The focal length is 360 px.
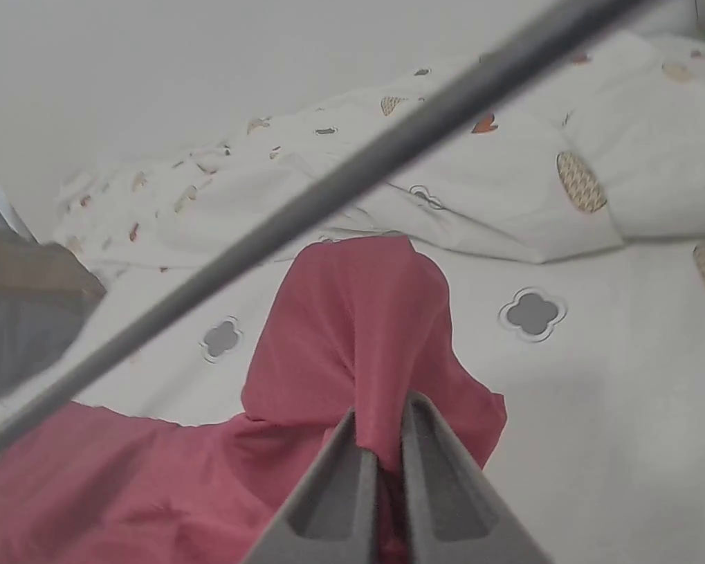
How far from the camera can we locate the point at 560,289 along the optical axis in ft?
0.780

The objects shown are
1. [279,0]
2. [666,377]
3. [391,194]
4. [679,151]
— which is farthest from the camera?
[279,0]

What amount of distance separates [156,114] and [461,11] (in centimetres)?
92.1

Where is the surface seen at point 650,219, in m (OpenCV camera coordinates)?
(0.212, -0.037, 0.200)

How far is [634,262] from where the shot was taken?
219 mm

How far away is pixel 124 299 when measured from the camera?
54.2cm

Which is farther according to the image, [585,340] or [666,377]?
[585,340]

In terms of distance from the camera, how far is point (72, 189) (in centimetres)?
100.4

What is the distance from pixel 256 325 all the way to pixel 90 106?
1.187 meters

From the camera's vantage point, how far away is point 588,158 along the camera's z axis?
0.238 meters

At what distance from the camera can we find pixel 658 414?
0.149m

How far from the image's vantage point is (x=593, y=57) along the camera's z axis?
372 millimetres

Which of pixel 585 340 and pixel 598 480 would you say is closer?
pixel 598 480

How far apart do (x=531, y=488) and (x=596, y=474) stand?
0.034m

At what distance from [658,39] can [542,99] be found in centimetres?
54.5

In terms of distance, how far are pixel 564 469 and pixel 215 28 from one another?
3.454 ft

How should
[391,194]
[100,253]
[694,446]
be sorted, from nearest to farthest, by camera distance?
[694,446] < [391,194] < [100,253]

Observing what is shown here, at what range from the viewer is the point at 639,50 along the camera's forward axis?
0.974 ft

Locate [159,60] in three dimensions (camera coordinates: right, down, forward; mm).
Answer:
(-572, -599, 837)

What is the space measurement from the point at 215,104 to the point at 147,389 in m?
0.831

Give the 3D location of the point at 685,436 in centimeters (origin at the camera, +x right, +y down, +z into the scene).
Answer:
(16.6, 8.9, 13.4)

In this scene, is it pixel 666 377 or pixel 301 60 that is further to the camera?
pixel 301 60

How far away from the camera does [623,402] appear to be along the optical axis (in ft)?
0.541
